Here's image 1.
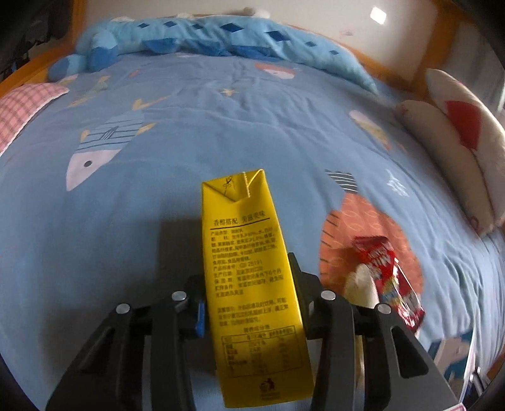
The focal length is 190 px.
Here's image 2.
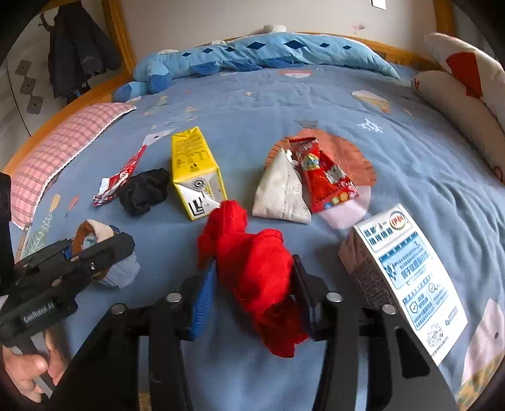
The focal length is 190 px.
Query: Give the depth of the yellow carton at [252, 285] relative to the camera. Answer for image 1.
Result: Roughly 7.8cm.
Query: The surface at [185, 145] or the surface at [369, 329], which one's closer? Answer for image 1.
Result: The surface at [369, 329] is closer.
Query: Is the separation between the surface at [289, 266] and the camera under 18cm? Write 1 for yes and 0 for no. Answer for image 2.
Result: 1
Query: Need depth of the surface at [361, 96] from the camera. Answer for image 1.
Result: 54.3cm or so.
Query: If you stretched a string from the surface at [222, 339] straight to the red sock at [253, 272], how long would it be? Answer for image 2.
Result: About 6.5cm.
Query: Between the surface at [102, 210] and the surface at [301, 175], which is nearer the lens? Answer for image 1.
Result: Closer: the surface at [102, 210]
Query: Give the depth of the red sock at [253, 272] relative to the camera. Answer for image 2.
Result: It's about 9.1cm away.
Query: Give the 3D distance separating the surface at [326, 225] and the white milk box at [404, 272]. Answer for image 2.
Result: 8.0cm or so.
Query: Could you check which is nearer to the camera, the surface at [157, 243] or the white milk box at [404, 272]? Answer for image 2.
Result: The white milk box at [404, 272], it seems.
